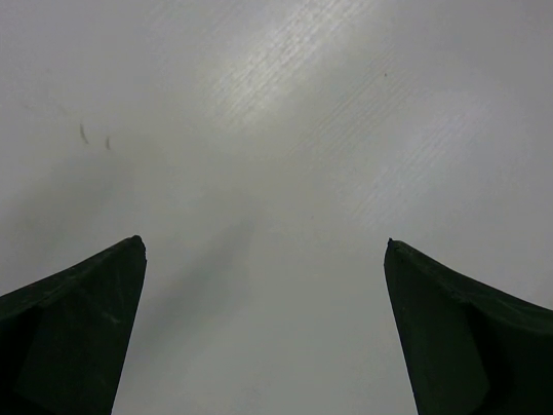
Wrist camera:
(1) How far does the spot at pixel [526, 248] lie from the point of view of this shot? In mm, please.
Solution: 368 millimetres
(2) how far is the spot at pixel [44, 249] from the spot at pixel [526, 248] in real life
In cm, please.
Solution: 40.3 centimetres
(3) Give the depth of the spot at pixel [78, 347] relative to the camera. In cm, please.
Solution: 10.0 centimetres
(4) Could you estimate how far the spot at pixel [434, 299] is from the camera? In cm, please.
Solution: 10.1 centimetres
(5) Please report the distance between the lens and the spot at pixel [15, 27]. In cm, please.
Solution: 25.1 centimetres
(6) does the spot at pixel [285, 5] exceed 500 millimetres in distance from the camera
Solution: no
